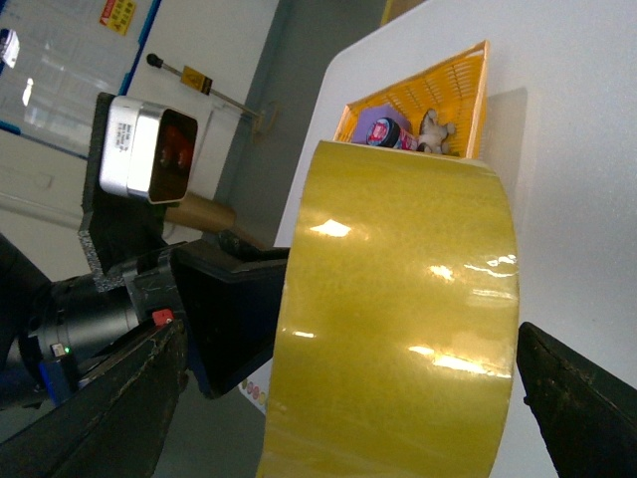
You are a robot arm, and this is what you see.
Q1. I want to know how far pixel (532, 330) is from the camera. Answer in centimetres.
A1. ~9.3cm.

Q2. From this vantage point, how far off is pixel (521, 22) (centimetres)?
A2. ~51.8cm.

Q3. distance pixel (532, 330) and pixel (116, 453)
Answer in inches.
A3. ~3.6in.

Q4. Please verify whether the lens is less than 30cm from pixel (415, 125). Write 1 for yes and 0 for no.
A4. 0

